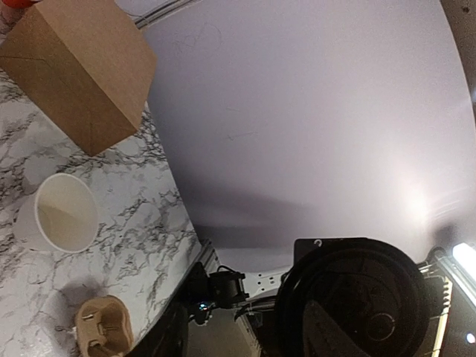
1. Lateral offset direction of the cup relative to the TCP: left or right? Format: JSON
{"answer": "left"}
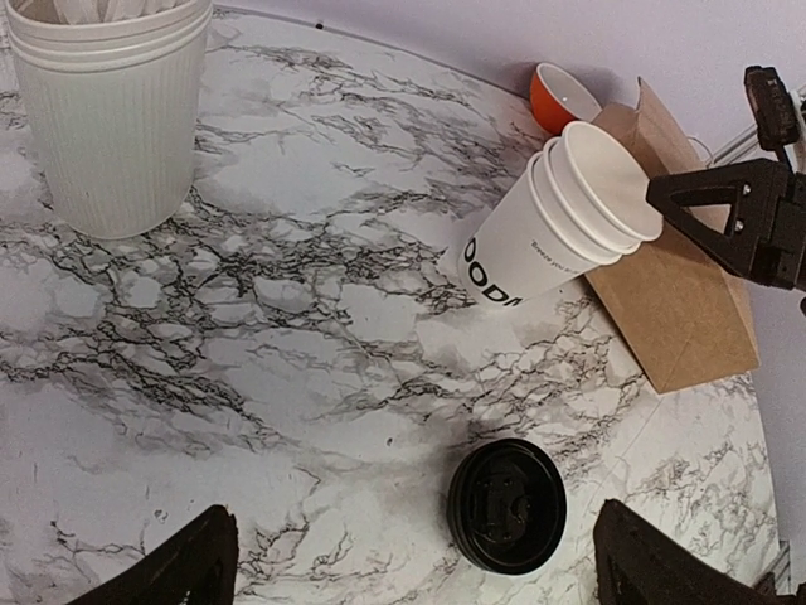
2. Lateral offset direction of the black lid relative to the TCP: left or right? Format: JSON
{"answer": "right"}
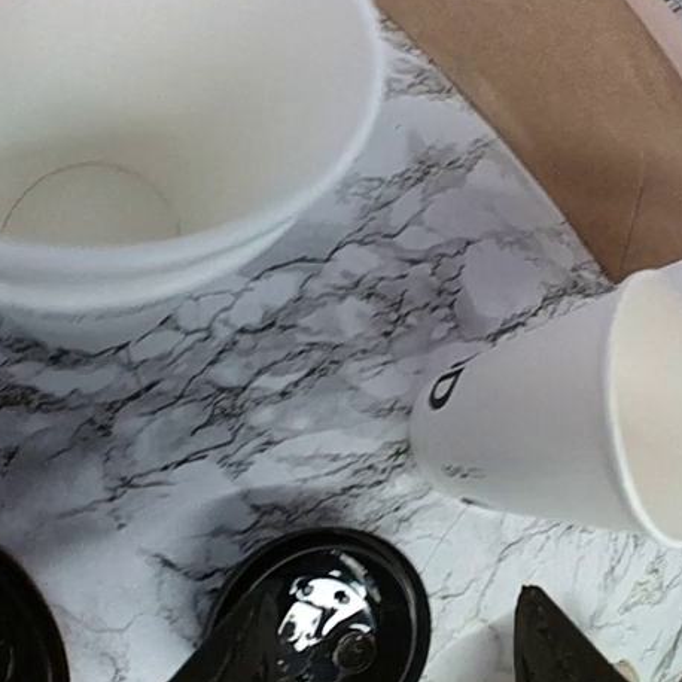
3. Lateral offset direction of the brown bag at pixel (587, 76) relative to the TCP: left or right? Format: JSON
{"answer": "right"}
